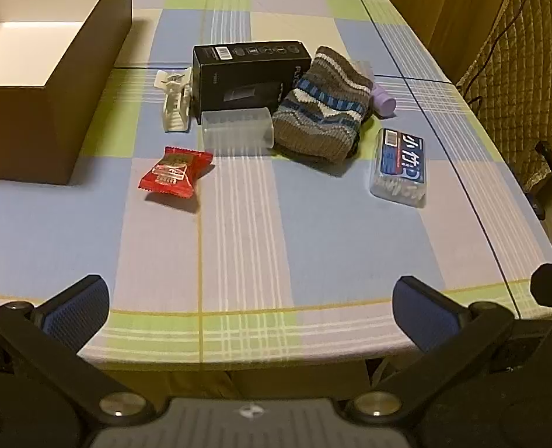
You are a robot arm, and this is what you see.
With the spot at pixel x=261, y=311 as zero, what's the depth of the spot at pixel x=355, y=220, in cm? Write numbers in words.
Seven centimetres.
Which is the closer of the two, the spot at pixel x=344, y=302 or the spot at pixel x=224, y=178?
The spot at pixel x=344, y=302.
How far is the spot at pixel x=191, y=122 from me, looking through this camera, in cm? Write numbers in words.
Forty-seven centimetres.
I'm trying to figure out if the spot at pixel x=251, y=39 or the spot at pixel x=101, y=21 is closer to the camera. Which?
The spot at pixel x=101, y=21.
